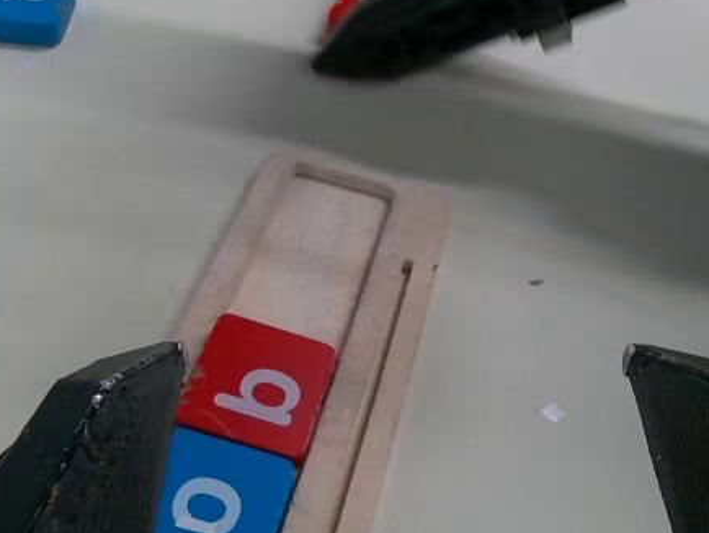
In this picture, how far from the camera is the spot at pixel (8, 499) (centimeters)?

The depth is 5.9 centimeters.

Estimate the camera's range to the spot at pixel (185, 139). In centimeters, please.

Maybe 19.9 centimeters.

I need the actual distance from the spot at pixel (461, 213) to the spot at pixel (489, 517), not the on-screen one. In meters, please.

~0.093 meters

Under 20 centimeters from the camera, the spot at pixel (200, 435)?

Yes.

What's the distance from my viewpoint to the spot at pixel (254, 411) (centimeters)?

Roughly 14.7 centimeters from the viewpoint.

